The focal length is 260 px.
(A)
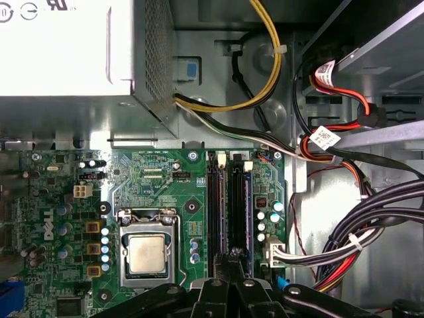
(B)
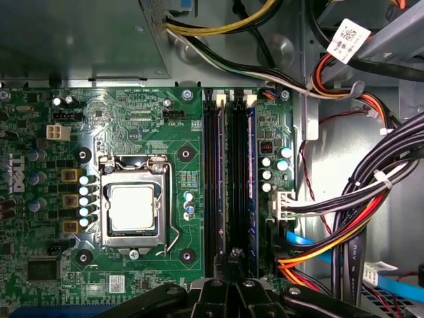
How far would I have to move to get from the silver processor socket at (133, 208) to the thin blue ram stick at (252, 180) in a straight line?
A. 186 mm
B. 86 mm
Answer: B. 86 mm
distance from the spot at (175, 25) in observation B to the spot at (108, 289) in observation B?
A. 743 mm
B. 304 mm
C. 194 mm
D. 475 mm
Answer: C. 194 mm
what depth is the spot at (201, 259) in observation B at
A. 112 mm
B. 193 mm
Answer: B. 193 mm
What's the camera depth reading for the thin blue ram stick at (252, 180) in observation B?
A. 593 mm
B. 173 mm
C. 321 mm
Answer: B. 173 mm
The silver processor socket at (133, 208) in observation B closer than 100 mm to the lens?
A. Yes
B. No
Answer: B. No
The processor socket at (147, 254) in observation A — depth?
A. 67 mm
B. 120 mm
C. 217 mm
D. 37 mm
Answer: C. 217 mm
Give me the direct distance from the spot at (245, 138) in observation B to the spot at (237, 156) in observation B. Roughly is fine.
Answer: 13 mm
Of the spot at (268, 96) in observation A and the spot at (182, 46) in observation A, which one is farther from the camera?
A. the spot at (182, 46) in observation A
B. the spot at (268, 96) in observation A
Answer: A. the spot at (182, 46) in observation A
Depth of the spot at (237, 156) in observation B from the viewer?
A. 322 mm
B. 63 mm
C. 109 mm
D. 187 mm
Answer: D. 187 mm
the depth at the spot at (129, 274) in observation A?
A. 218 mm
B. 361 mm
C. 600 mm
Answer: A. 218 mm
